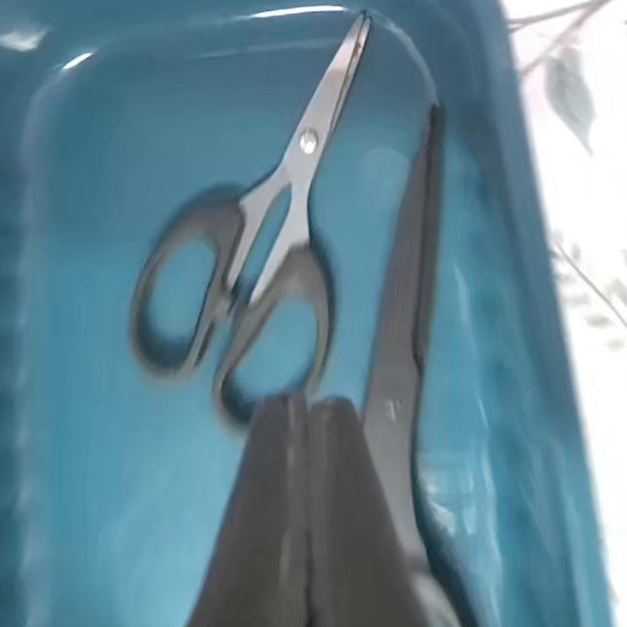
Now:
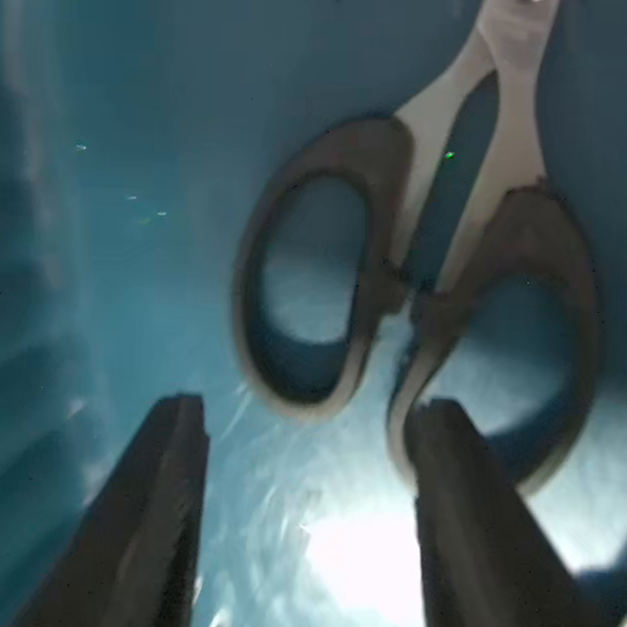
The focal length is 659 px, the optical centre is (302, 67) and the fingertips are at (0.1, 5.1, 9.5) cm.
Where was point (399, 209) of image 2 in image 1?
[234, 255]
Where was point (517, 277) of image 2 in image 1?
[293, 297]
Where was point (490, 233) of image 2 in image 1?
[280, 271]
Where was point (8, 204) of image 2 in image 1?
[8, 237]
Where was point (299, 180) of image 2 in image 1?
[181, 236]
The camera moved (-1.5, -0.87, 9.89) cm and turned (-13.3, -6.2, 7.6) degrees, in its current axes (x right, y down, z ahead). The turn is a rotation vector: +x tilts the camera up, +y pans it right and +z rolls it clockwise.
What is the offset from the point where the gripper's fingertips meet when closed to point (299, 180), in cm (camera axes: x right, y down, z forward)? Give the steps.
Same point in image 1: (181, 236)
Lens distortion: small, but non-square pixels can throw off triangulation
Estimated depth ≈ 12.3 cm
Right of the camera = (x - centre x) · depth / focal length = (299 - 302) · 12.3 / 659 = -0.1 cm
Down from the camera = (y - centre y) · depth / focal length = (180 - 67) · 12.3 / 659 = 2.1 cm
Offset = (right, down, depth) - fingertips = (-0.1, 2.1, 12.3) - (0.1, 5.1, 9.5) = (-0.2, -3.0, 2.8) cm
Would the fingertips close on that exact spot? no
